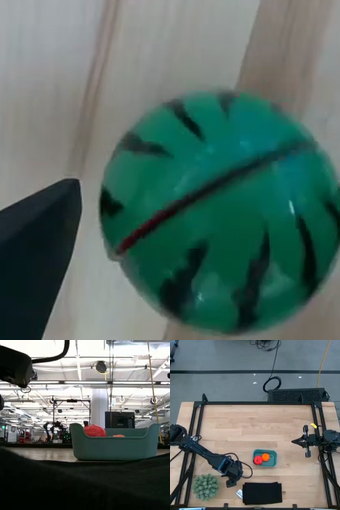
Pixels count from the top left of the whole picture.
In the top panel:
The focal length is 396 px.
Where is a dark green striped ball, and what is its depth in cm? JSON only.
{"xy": [220, 236], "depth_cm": 8.0}
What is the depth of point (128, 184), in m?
0.088
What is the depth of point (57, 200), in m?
0.091
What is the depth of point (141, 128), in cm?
9.4
